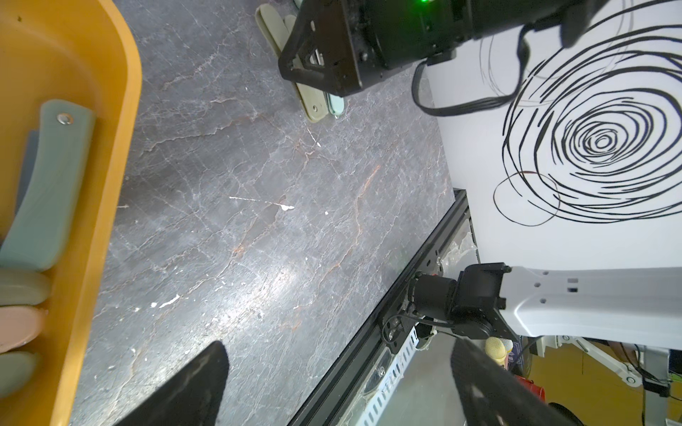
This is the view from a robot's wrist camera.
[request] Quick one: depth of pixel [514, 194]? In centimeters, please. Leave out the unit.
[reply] 52.4
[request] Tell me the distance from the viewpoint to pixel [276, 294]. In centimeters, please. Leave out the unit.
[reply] 24.4
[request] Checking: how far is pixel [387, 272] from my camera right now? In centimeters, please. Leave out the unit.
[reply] 37.0
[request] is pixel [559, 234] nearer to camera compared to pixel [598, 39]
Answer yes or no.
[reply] no
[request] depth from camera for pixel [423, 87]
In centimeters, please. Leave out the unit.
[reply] 46.2
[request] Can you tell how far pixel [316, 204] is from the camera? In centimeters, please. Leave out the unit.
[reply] 28.0
